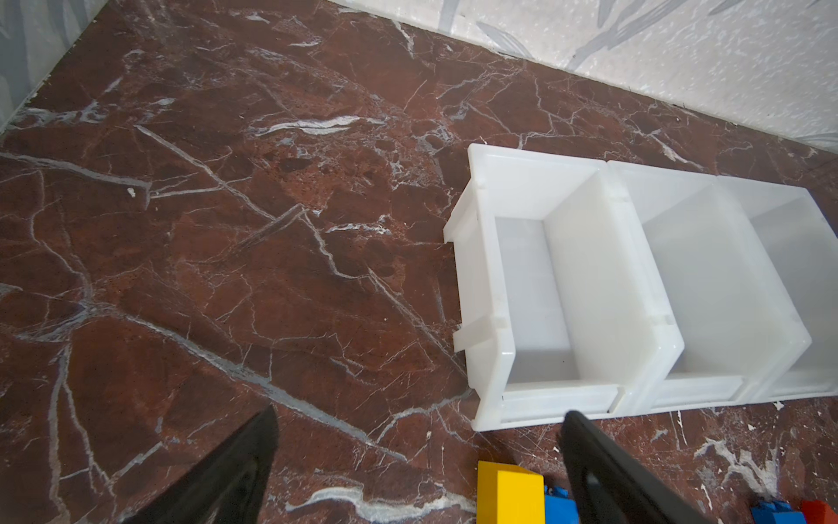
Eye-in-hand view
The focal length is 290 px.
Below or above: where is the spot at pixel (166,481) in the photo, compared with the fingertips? Below.
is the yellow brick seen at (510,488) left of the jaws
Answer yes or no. No.
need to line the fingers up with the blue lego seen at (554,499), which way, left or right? Right.
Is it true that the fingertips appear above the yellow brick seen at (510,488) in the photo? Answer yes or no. Yes.
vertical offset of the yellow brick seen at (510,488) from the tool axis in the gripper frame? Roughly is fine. 111 mm down.
